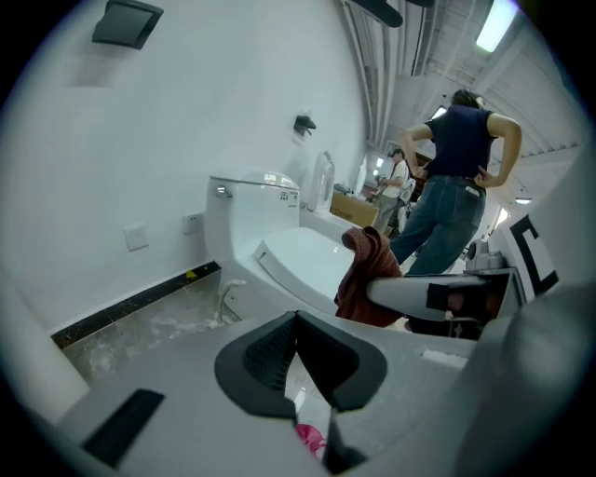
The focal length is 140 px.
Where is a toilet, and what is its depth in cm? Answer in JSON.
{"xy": [291, 267], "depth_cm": 33.3}
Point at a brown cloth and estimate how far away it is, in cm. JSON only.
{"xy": [375, 261], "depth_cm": 11.8}
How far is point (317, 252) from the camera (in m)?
0.443
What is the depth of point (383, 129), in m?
2.561
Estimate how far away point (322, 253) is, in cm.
44.9
